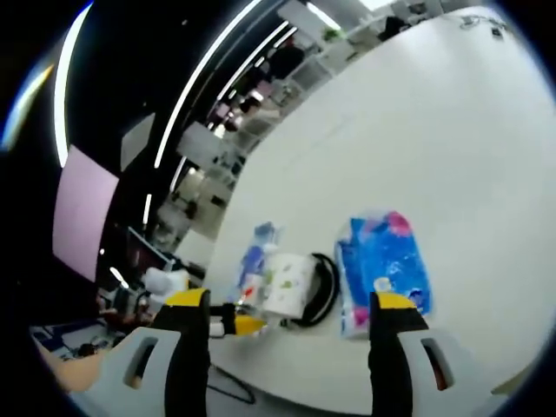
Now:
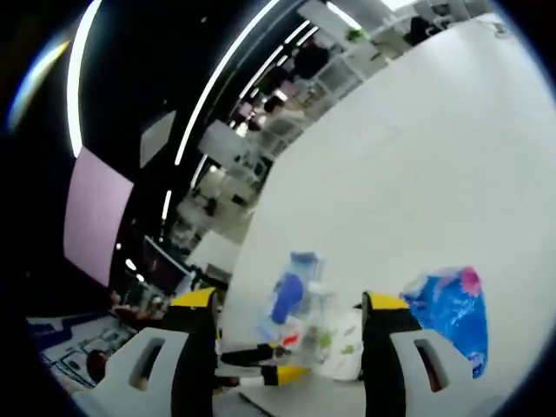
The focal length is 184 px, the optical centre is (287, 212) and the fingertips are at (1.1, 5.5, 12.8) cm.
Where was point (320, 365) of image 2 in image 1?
[265, 301]
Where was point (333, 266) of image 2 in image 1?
[288, 233]
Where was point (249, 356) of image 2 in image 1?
[214, 311]
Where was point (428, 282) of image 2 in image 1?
[353, 224]
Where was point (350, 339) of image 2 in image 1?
[288, 275]
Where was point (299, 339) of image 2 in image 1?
[254, 291]
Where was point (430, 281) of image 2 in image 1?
[354, 223]
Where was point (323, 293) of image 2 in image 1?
[275, 250]
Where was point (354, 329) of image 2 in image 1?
[290, 267]
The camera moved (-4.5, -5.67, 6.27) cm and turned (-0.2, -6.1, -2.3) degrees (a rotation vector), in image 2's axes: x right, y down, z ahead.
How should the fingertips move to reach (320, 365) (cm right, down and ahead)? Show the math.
In image 1: (265, 301)
Lens distortion: too large to triangulate
Depth by eye ≈ 14.7 cm
Right of the camera ≈ 3.6 cm
Down from the camera ≈ 16.7 cm
From the fingertips = (right, down, depth) - fingertips = (3.6, 16.7, 14.7) - (1.1, 5.5, 12.8) = (2.5, 11.2, 1.9) cm
Between the fingers? no
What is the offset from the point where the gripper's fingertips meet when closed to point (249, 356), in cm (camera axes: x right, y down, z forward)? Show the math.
In image 1: (214, 311)
Lens distortion: too large to triangulate
Depth by eye ≈ 23.1 cm
Right of the camera ≈ -6.2 cm
Down from the camera ≈ 23.9 cm
From the fingertips = (right, down, depth) - fingertips = (-6.2, 23.9, 23.1) - (1.1, 5.5, 12.8) = (-7.3, 18.4, 10.3) cm
Between the fingers? no
